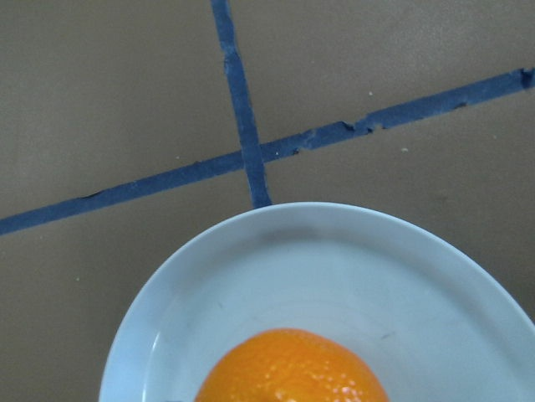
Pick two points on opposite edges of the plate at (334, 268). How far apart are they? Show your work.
Physical size ≈ 15.7 cm
Edge pixels: (133, 302), (515, 302)
Size in the image = 515 - 133 = 382 px
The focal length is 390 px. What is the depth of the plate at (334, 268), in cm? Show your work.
Depth = focal length · physical size / size in the image = 390 · 15.7 / 382 = 16.0 cm
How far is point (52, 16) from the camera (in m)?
0.250
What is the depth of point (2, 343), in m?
0.219
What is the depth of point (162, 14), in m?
0.226
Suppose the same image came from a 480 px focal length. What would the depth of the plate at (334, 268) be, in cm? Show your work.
Depth = focal length · physical size / size in the image = 480 · 15.7 / 382 = 19.7 cm
